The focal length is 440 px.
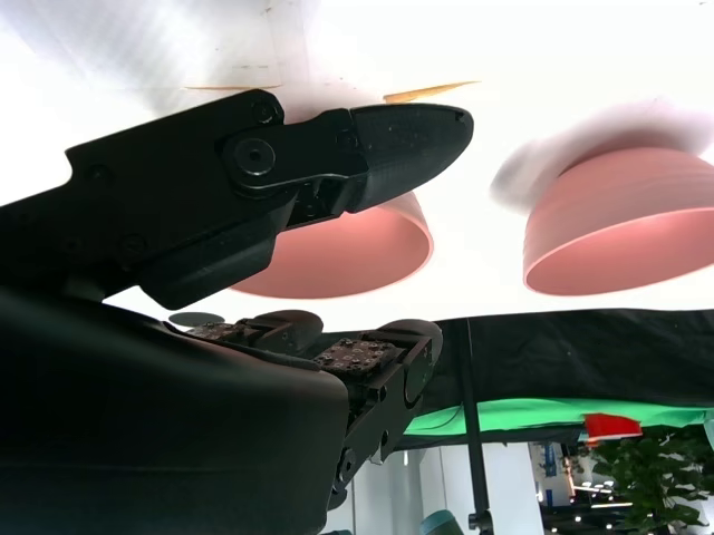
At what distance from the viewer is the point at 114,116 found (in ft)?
0.624

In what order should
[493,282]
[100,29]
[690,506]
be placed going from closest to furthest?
[100,29]
[493,282]
[690,506]

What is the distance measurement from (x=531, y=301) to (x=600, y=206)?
30.6 centimetres

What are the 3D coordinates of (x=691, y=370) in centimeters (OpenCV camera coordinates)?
(61.2, 18.6, 80.3)

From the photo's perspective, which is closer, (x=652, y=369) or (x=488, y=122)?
(x=488, y=122)

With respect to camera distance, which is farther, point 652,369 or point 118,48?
point 652,369

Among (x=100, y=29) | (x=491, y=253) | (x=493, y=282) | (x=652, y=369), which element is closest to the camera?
(x=100, y=29)

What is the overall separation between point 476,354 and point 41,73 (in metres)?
0.821

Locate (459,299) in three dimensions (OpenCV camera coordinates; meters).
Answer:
(0.107, 0.032, 0.477)

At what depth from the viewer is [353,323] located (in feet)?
1.740

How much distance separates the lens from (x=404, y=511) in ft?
5.585

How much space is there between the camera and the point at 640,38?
0.174 meters

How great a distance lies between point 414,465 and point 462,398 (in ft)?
3.461

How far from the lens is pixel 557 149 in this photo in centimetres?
24.1

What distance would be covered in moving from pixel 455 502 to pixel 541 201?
1.842 metres

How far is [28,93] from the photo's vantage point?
173 millimetres

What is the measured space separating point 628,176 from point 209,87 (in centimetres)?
20.2

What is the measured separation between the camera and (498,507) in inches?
65.72

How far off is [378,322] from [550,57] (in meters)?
0.392

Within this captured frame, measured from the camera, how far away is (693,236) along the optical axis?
27.5 centimetres

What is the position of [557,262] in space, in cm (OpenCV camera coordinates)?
(13.2, -0.5, 29.4)

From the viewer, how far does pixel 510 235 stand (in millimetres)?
338

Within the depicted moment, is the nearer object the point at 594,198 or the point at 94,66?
the point at 94,66
